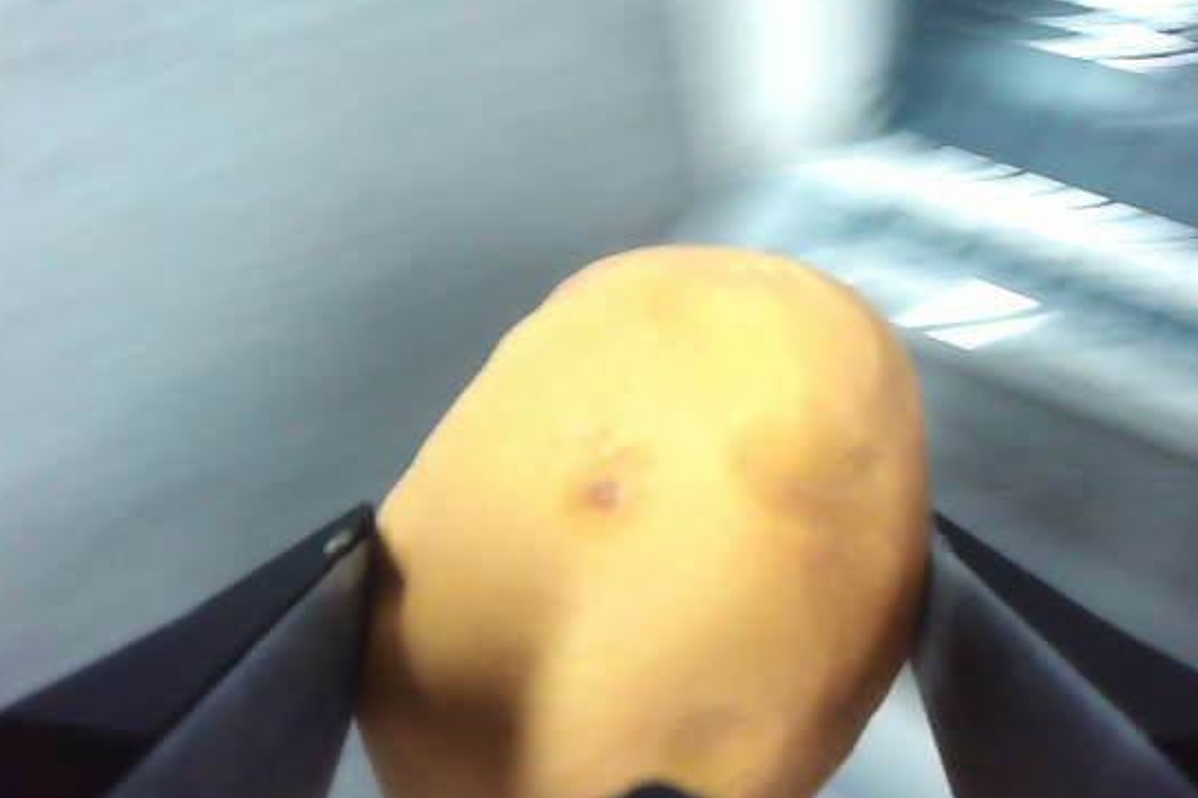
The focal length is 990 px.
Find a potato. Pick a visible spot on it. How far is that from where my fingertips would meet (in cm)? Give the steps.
Where the fingertips would meet: pixel (640, 529), depth ≈ 13.4 cm
Potato: pixel (655, 533), depth ≈ 9.6 cm
Forward = object depth − fingertip depth = 9.6 − 13.4 = -3.8 cm
Right of the fingertips ≈ 0.1 cm
Down from the fingertips ≈ -0.7 cm
Total distance = √(forward² + right² + down²) = √((-3.8)² + 0.1² + (-0.7)²) = 3.9 cm
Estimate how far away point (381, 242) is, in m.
0.38
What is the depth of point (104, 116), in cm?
45.4
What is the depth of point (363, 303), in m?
0.37
